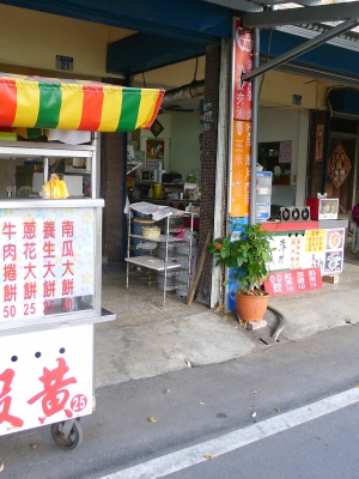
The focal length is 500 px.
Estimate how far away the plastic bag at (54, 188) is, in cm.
318.8
